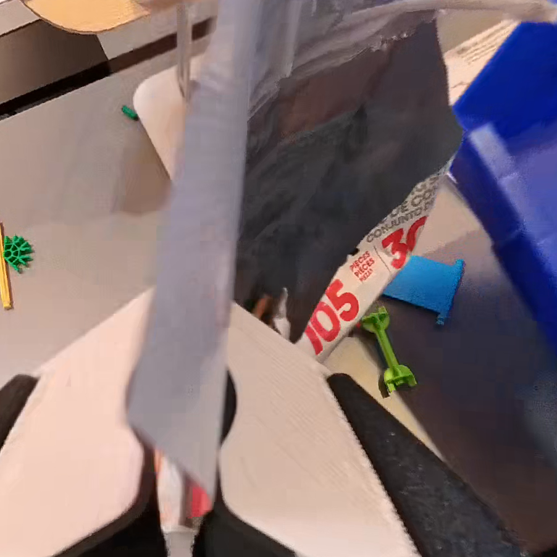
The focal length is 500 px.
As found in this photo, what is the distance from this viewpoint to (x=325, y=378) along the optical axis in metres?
0.096

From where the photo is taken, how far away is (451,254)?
15.86 inches

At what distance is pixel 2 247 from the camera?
1.281 ft

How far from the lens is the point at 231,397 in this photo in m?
0.090

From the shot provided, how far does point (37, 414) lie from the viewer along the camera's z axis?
77mm
